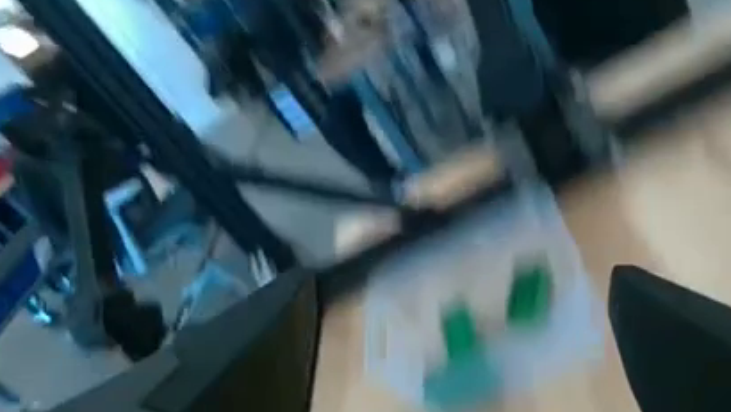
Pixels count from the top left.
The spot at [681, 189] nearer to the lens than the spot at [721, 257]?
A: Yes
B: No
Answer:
B
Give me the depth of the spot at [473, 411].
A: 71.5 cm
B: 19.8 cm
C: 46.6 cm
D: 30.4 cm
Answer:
C
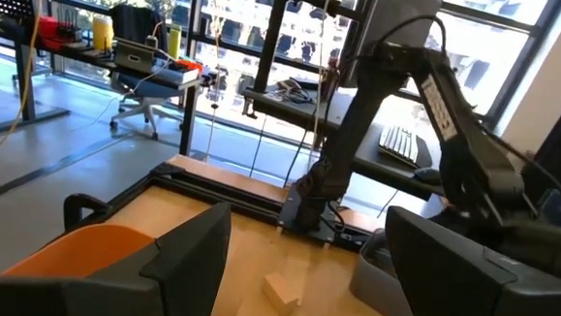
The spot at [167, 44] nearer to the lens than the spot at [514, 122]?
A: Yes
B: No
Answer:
A
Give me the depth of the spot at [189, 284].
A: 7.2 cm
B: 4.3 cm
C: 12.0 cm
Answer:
A
